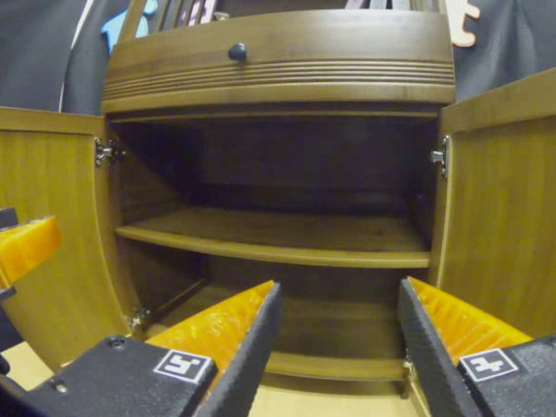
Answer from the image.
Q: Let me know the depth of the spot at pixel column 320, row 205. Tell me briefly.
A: Looks like 650 millimetres.
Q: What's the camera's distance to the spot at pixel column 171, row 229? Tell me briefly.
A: It's about 508 millimetres away.
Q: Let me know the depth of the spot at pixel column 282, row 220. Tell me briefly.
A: It's 569 millimetres away.
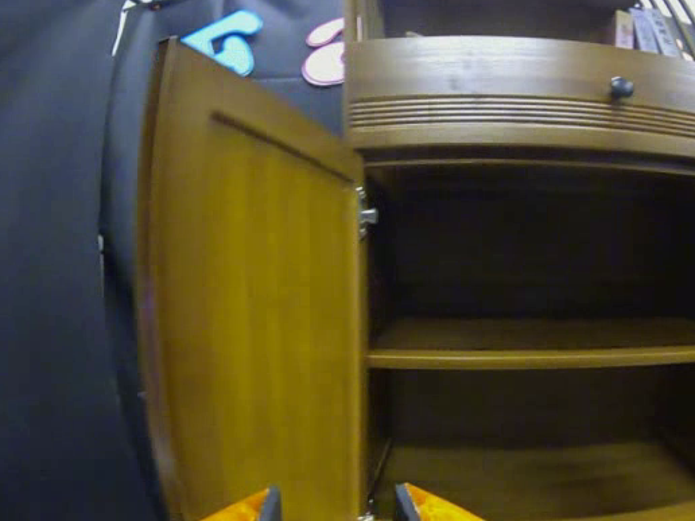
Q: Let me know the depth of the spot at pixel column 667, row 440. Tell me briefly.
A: Looks like 547 millimetres.
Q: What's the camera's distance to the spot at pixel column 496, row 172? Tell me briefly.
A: It's about 421 millimetres away.
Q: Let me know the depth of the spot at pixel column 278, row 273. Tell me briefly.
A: It's 252 millimetres away.
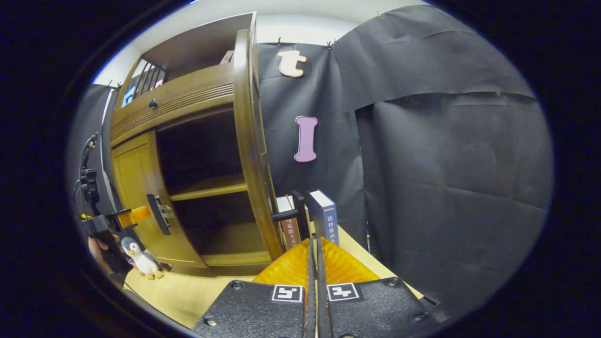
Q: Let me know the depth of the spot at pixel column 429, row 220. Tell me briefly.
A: Looks like 497 millimetres.
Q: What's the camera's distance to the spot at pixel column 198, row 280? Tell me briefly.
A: It's about 412 millimetres away.
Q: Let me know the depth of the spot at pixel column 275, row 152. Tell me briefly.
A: It's 1026 millimetres away.
